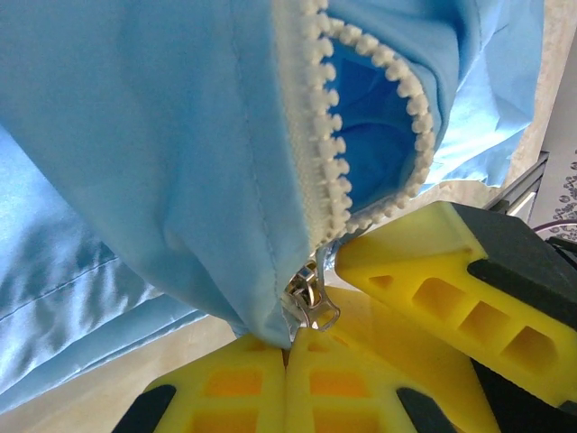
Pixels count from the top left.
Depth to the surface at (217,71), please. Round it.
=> 0.06 m
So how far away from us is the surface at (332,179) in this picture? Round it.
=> 0.07 m
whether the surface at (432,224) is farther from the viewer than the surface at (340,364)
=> yes
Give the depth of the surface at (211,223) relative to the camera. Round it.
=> 0.07 m
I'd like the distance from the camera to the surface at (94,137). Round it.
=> 0.08 m
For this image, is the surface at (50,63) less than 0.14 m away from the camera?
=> yes
